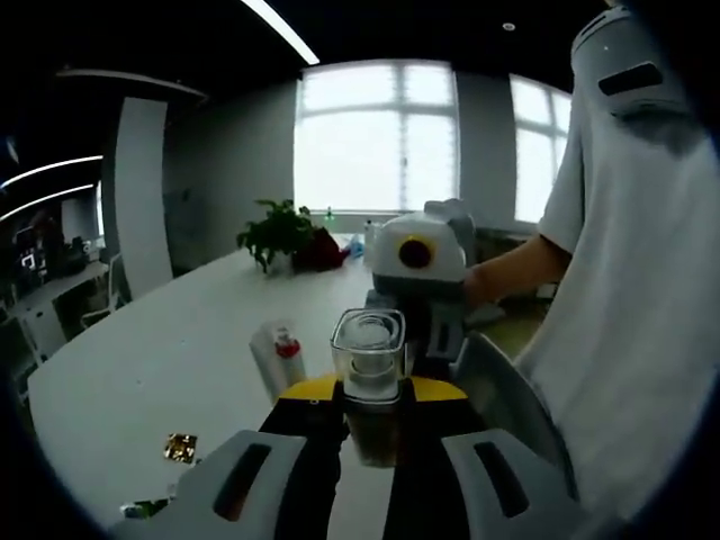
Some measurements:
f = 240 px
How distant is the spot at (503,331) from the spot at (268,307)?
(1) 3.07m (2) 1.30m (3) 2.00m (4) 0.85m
(3) 2.00m

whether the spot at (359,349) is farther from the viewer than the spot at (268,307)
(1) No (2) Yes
(1) No

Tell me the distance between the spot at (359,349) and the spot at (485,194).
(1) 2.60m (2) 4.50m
(1) 2.60m

